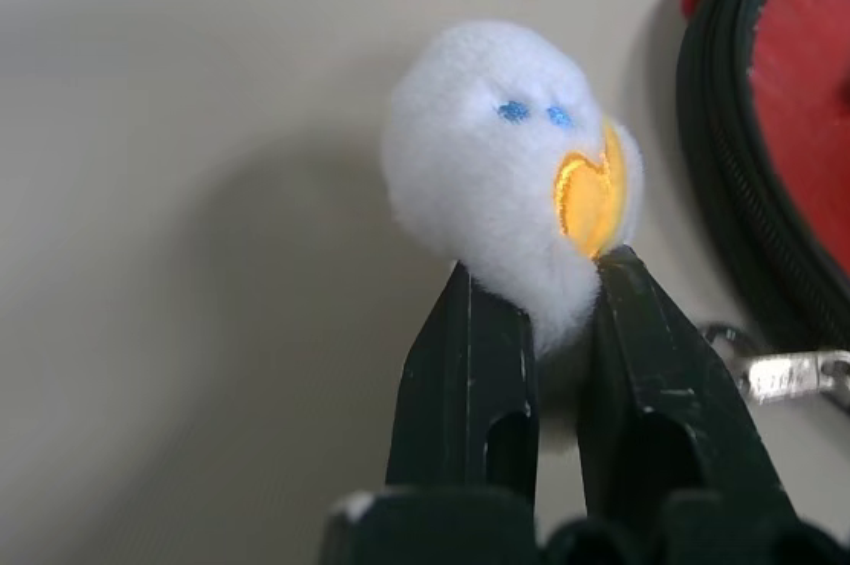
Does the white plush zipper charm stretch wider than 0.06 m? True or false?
False.
